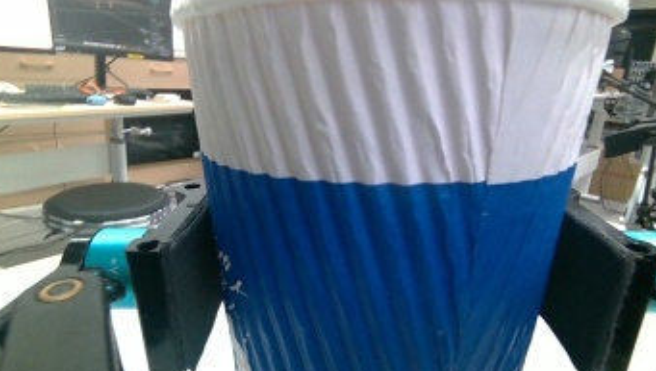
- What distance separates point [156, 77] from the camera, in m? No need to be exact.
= 2.5
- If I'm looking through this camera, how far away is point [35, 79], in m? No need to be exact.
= 2.0
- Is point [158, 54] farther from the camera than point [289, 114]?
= yes
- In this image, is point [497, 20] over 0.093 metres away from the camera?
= no
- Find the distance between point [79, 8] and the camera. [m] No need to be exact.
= 1.6
